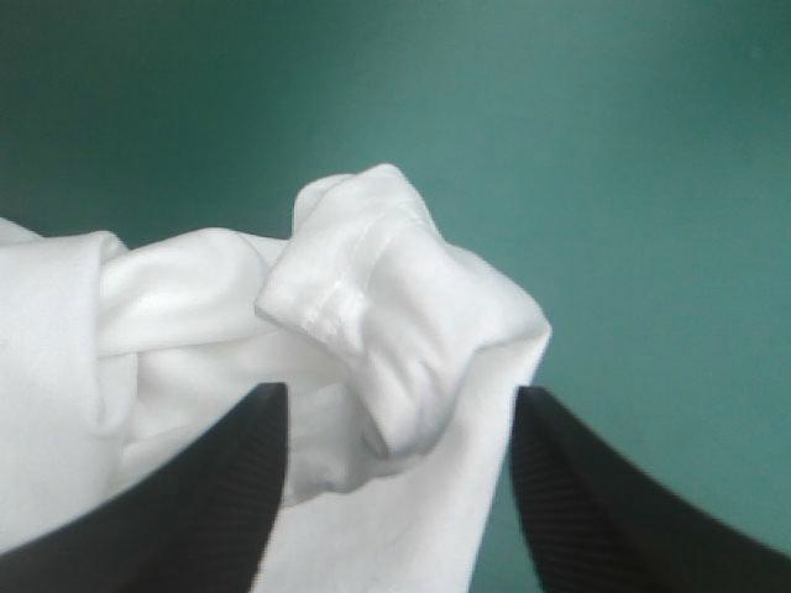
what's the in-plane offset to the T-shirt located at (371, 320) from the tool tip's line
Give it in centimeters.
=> 0.7cm left, then 1.3cm up
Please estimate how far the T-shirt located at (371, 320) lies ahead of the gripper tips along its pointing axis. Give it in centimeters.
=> ~2.3cm
